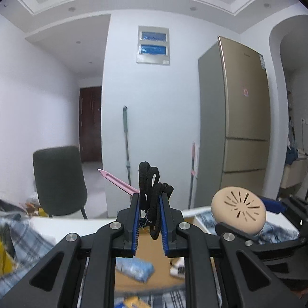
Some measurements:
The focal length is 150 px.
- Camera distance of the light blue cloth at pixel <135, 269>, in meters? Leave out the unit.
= 0.21
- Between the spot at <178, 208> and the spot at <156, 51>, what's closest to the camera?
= spot at <156, 51>
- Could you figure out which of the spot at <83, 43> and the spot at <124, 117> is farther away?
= spot at <83, 43>
